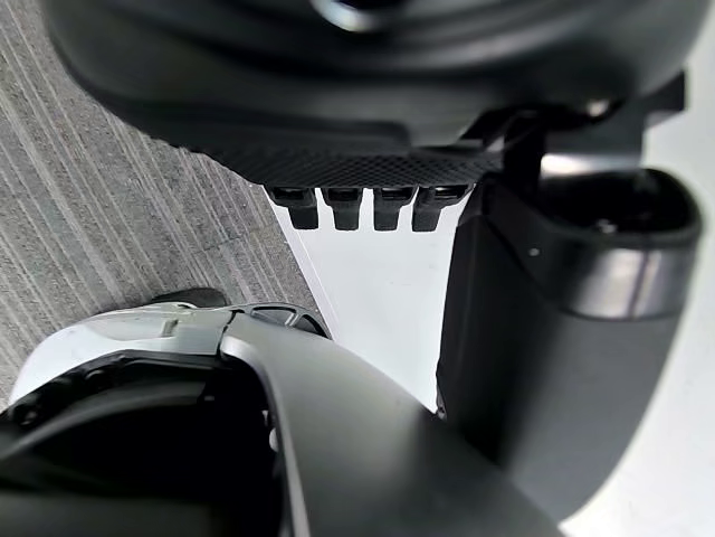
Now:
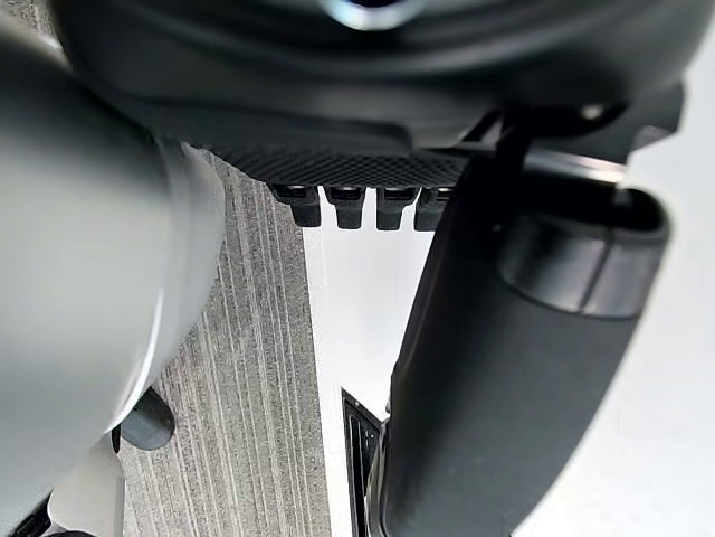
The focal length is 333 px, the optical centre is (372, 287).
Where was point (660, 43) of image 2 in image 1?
on the gripper
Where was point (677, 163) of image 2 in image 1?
hidden
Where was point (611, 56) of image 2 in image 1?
on the gripper
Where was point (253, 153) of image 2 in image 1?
on the gripper
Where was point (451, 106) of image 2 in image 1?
on the gripper
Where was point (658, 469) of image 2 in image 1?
out of view
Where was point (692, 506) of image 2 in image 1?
out of view
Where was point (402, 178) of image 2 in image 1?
on the gripper
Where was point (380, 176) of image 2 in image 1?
on the gripper
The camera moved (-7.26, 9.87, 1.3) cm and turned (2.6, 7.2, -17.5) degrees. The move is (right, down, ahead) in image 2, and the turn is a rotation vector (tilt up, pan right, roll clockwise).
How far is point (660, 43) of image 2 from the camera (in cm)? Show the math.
Match in image 1: it moves with the camera, so can't triangulate
Estimated depth ≈ 4.1 cm
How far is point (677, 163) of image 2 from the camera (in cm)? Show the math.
Match in image 1: hidden, so can't triangulate
Estimated depth ≈ 15.5 cm
